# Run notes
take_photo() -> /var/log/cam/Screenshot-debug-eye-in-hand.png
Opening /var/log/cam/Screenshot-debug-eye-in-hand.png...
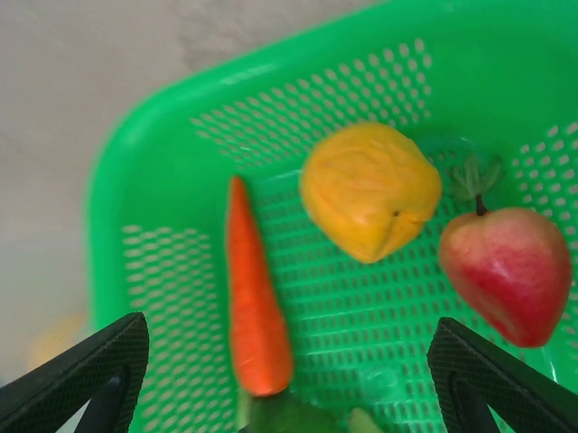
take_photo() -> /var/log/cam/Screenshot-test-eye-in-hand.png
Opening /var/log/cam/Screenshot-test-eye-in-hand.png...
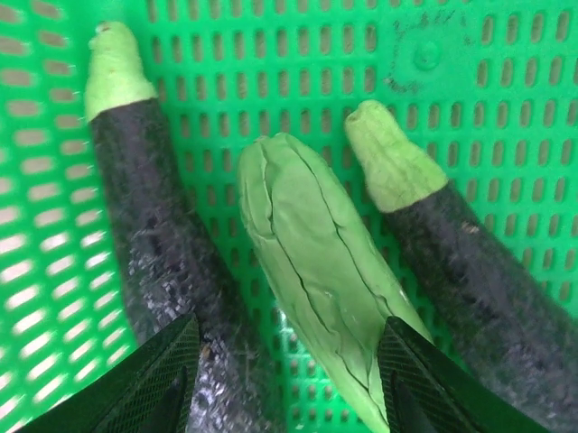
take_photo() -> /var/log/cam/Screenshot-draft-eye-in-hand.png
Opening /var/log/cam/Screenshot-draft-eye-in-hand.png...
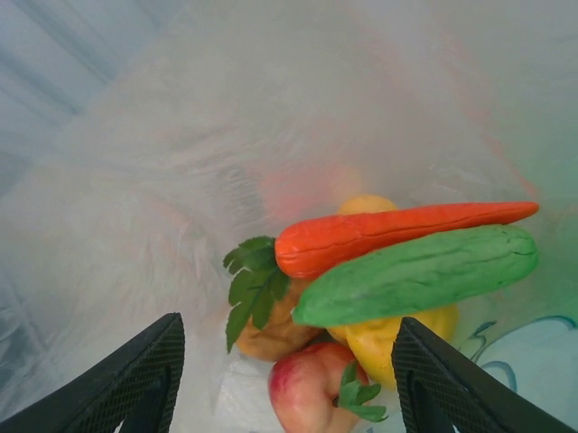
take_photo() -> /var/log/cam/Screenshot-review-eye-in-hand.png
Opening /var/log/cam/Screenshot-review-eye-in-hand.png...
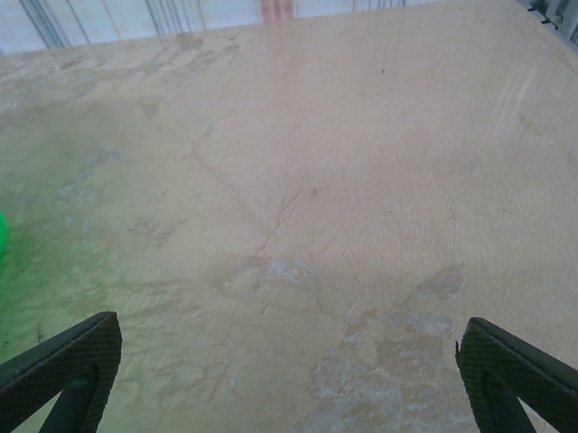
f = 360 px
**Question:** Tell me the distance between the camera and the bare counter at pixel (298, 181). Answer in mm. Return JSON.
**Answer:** {"result_mm": 223}

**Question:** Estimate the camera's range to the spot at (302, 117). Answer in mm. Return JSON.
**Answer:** {"result_mm": 265}

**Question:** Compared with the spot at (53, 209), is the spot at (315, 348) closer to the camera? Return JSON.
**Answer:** {"result": true}

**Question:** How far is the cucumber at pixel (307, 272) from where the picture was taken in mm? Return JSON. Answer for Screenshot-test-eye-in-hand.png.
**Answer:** {"result_mm": 103}

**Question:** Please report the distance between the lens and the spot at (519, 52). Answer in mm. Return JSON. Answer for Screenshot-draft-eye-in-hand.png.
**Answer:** {"result_mm": 307}

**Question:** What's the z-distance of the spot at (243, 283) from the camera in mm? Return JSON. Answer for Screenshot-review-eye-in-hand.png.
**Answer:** {"result_mm": 181}

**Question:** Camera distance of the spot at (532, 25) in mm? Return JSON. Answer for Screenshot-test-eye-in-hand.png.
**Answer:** {"result_mm": 100}

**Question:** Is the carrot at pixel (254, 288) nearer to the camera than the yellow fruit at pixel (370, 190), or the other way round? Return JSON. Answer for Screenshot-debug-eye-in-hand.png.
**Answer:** {"result": "yellow fruit"}

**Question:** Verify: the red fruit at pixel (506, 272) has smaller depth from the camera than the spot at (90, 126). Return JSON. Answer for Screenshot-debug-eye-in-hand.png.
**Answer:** {"result": true}

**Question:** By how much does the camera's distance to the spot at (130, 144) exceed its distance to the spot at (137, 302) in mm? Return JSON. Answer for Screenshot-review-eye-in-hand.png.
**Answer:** {"result_mm": 86}

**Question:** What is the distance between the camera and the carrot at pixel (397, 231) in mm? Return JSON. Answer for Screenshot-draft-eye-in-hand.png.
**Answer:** {"result_mm": 207}

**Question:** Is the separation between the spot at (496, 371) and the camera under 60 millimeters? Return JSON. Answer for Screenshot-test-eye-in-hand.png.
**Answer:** {"result": false}

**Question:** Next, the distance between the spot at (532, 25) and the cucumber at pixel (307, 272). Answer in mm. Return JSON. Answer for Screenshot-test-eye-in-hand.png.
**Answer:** {"result_mm": 95}

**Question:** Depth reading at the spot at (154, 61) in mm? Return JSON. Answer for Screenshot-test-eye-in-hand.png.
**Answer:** {"result_mm": 113}

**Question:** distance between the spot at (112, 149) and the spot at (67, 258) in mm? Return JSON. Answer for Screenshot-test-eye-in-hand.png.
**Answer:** {"result_mm": 35}

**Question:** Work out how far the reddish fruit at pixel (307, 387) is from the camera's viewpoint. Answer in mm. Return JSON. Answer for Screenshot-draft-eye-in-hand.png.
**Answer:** {"result_mm": 204}

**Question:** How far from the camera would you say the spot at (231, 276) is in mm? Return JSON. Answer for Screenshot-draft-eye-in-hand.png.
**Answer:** {"result_mm": 317}

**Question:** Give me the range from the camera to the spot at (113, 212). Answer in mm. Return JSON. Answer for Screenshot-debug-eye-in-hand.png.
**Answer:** {"result_mm": 202}

